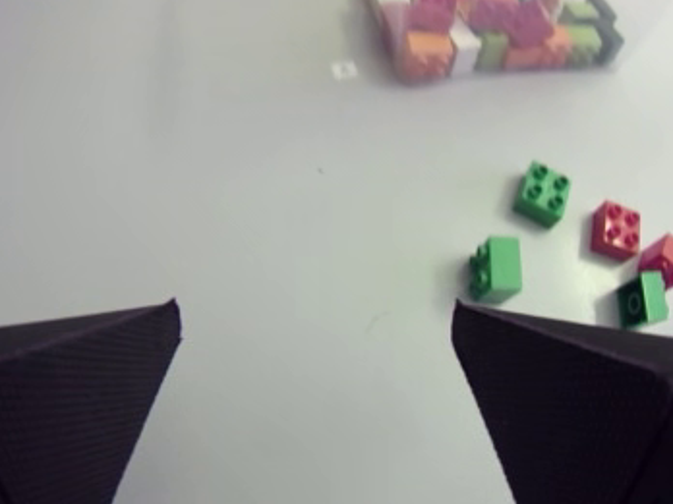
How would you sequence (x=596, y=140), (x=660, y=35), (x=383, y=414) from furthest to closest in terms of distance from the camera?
(x=660, y=35), (x=596, y=140), (x=383, y=414)

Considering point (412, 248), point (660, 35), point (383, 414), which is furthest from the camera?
point (660, 35)

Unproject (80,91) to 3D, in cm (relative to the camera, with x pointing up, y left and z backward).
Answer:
(13.6, 22.5, -31.8)

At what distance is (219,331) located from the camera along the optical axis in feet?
0.83

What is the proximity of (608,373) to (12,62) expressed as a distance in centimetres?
52.1

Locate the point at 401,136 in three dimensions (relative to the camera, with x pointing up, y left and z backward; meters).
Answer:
(0.080, -0.046, -0.297)

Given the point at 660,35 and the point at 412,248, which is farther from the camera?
the point at 660,35

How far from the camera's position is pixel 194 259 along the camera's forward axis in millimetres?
268

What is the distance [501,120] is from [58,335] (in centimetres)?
31.5

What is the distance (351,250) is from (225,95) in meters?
0.16

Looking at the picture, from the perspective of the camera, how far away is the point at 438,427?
9.20 inches

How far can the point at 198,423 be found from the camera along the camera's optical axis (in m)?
0.23

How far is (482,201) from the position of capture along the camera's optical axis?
0.28 m

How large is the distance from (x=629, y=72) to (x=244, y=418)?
43.0 cm

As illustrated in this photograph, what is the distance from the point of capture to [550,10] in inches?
9.58

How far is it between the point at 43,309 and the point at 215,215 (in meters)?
0.14

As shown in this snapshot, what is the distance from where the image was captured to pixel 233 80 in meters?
0.32

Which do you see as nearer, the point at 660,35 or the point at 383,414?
the point at 383,414

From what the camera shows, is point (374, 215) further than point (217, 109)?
No

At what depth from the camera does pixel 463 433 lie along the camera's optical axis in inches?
9.13

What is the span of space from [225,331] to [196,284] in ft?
0.12

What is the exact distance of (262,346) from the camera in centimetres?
25.1

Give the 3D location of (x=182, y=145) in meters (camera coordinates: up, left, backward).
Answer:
(0.076, 0.111, -0.296)
